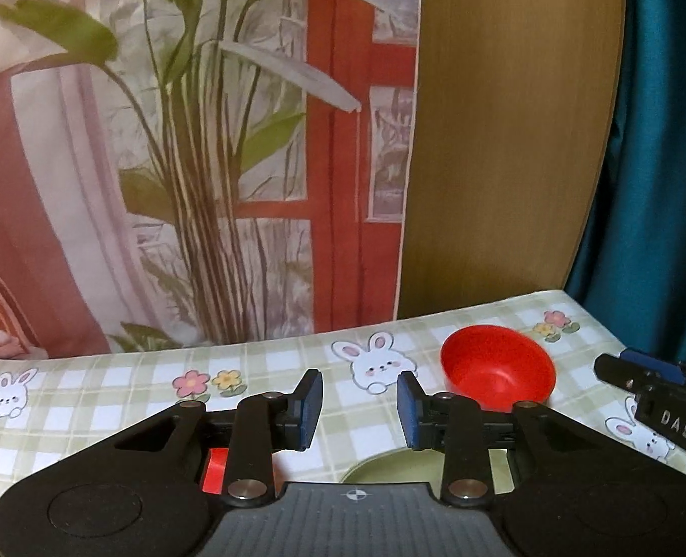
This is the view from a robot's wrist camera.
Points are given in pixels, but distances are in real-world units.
How far is the spot at (283,373) to the spot at (511,386)? 0.248 meters
Which would the camera see as farther away: the spot at (400,49) or the spot at (106,59)? The spot at (400,49)
Which sits closer to the camera, the spot at (436,238) or the spot at (511,386), in this frame? The spot at (511,386)
What's the length of the vector from the spot at (436,238) to the table near (114,402)? 0.438 meters
Guess how far the table near (114,402) is from the lens. 0.335 meters
What is the depth value of the spot at (277,72)? 0.300 meters
